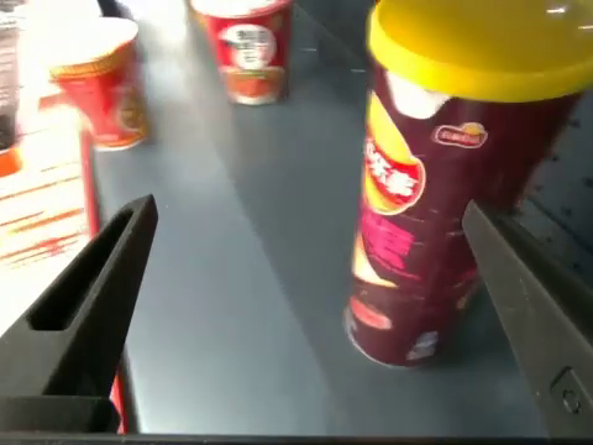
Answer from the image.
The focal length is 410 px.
| the can located at x=454, y=186 range from camera | 142 mm |
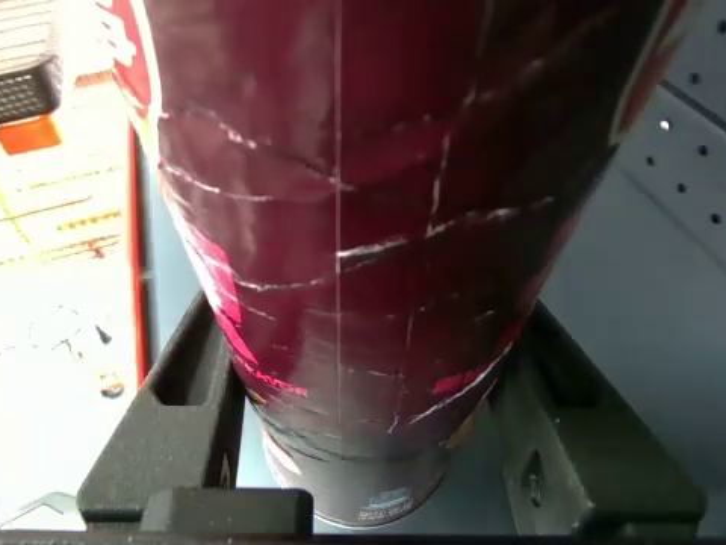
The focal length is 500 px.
| point x=179, y=277 range from camera | 268 mm |
